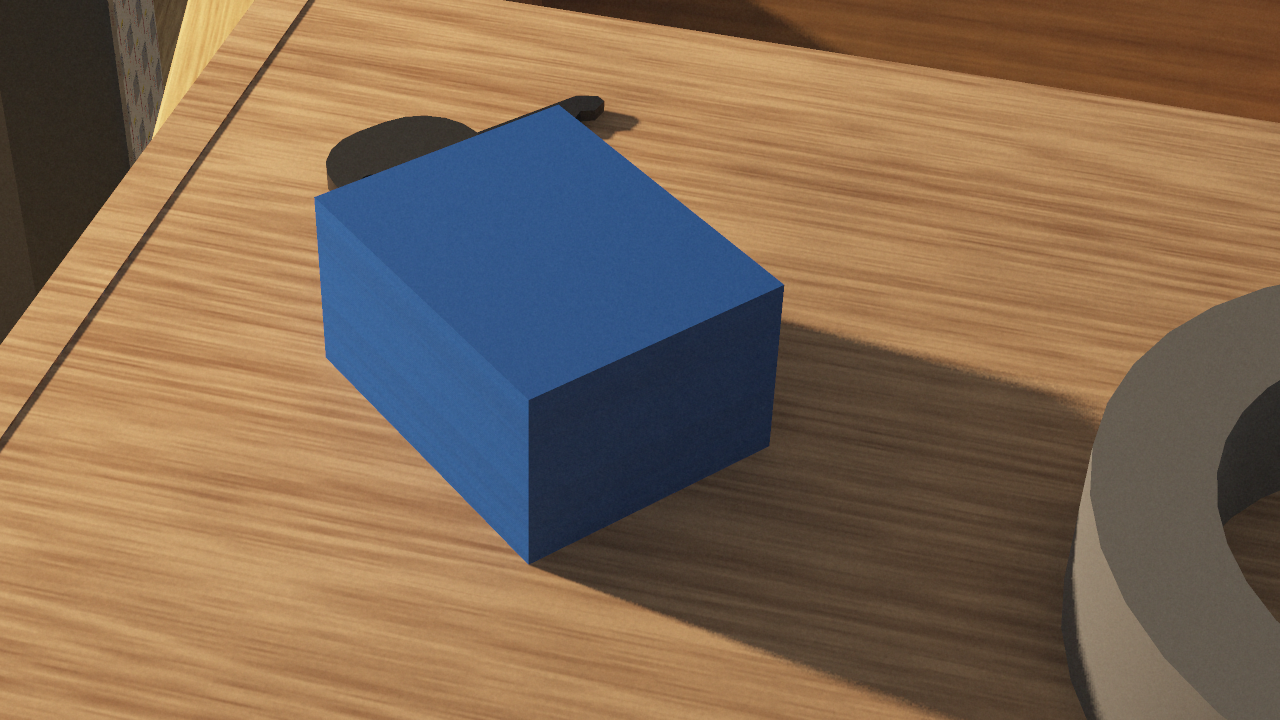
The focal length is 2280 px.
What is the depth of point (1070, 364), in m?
0.344
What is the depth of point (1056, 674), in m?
0.296
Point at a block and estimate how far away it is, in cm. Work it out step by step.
Location: (548, 327)
Endpoints: (401, 164), (706, 476)
Apparent span = sqrt((706 - 401)^2 + (476 - 164)^2) = 436 px
Actual span: about 6.3 cm
Depth = focal length * actual span / apparent span = 2280 * 6.3 / 436 = 32.9 cm
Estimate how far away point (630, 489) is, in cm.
31.3
